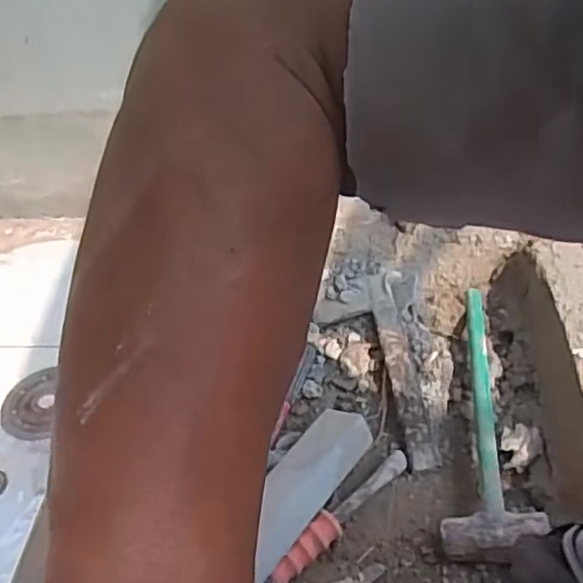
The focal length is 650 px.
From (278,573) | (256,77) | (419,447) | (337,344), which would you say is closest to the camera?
(256,77)

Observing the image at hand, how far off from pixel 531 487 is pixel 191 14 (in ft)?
2.196

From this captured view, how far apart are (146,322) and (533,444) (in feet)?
2.208

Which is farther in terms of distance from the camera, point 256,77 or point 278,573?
point 278,573

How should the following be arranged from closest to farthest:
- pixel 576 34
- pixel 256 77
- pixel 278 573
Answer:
1. pixel 576 34
2. pixel 256 77
3. pixel 278 573

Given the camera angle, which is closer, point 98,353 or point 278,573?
point 98,353

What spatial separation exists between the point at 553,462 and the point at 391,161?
0.646 m

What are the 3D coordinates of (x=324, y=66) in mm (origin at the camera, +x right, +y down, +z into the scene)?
(9, -62, 176)

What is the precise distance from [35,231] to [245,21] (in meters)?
0.865

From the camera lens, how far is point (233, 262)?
0.168m

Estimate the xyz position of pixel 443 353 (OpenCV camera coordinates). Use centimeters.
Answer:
(19.8, 8.0, 86.0)

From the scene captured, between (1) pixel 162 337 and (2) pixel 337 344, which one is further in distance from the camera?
(2) pixel 337 344

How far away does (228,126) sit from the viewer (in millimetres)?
174

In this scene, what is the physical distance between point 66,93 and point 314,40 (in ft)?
2.570

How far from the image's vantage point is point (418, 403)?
79.2 centimetres

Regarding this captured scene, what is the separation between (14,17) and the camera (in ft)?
2.604

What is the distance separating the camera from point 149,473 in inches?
6.24

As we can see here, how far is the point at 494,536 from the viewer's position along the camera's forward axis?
64.5cm

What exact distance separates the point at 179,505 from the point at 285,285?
0.061m

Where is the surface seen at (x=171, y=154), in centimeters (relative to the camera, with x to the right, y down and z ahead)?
(-3.2, -3.6, 17.0)

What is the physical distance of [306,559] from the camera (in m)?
0.674

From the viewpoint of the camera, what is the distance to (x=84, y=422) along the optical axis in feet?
0.529

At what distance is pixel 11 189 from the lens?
96.2 cm
